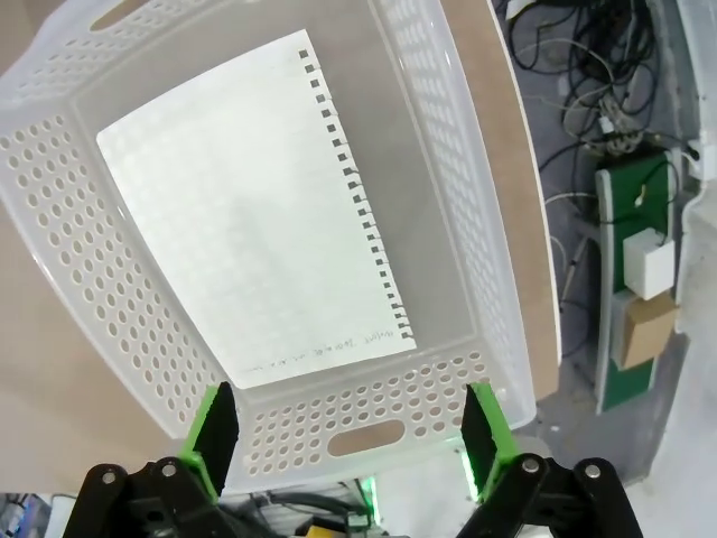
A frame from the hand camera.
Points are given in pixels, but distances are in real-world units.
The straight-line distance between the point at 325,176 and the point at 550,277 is 17 cm.
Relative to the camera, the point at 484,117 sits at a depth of 21 cm.
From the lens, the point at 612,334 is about 122 cm away.
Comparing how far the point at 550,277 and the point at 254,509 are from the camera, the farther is the point at 254,509.
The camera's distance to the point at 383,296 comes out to 26 cm.
